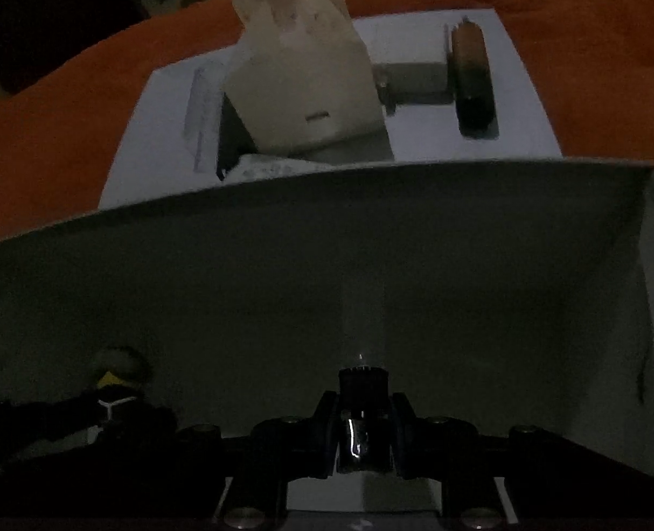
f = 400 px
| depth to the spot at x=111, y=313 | 28.1 centimetres |
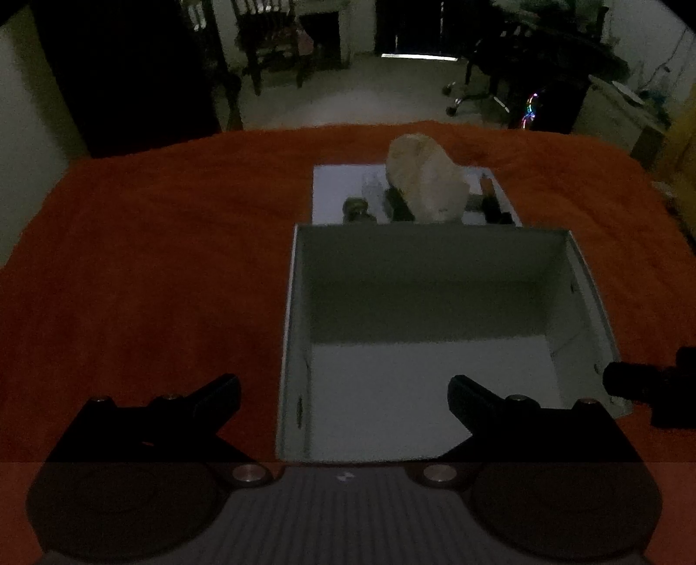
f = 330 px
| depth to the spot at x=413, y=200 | 47.7 centimetres |
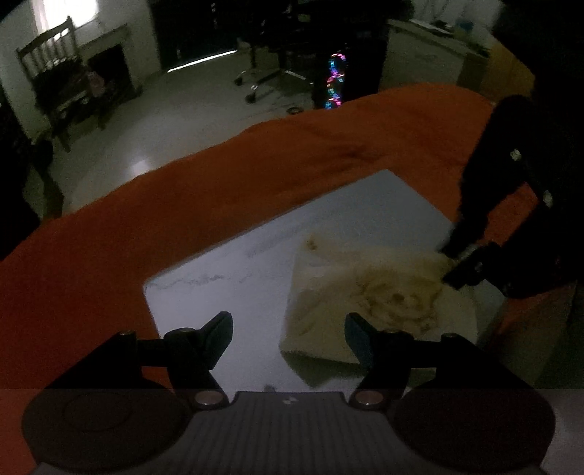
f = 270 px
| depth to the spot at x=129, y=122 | 152.7 centimetres |
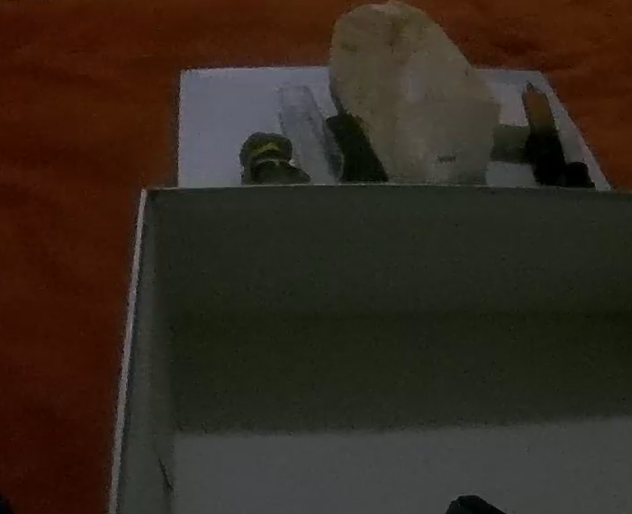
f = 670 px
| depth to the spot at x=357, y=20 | 53.4 centimetres |
